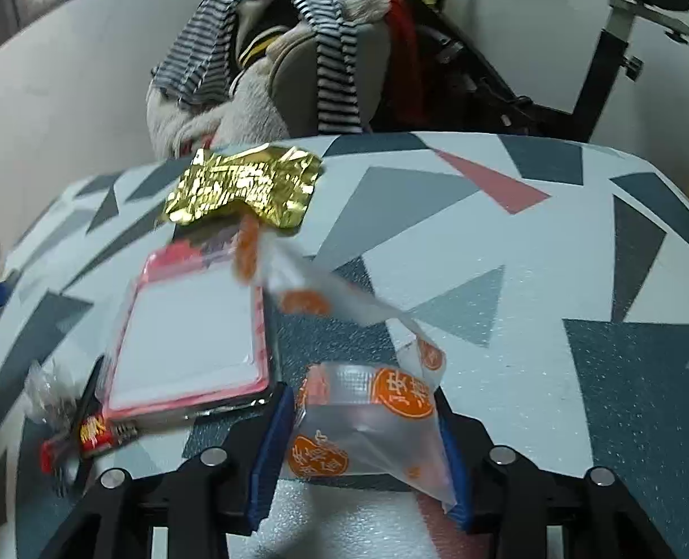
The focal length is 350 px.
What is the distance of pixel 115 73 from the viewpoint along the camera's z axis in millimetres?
721

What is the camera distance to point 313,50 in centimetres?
48.2

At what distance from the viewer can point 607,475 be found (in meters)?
0.057

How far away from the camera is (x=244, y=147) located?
0.417m

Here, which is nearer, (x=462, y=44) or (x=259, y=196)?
(x=259, y=196)

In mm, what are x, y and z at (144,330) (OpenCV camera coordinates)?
(-122, 29, 186)

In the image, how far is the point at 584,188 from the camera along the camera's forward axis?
0.247 metres

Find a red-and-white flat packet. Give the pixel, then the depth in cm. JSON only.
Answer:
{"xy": [193, 338], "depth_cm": 17.5}

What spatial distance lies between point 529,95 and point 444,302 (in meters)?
1.064

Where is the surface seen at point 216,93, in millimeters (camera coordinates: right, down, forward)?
(-292, -428, 677)

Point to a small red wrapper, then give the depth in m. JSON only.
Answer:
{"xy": [93, 434], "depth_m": 0.140}

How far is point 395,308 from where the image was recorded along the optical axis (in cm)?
18.4

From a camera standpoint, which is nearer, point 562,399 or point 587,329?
point 562,399

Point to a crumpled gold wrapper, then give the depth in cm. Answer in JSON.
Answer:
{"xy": [243, 185], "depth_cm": 26.8}

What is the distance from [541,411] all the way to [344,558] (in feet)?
0.340

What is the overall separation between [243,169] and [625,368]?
30.8 centimetres

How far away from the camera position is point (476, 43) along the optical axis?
93.3 centimetres

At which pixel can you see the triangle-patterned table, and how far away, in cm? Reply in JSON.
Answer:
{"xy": [611, 395], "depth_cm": 12.3}

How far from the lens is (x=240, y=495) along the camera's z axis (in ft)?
0.218

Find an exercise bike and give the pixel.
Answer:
(611, 56)

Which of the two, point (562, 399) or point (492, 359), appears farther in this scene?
point (492, 359)

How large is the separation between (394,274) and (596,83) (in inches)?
27.92
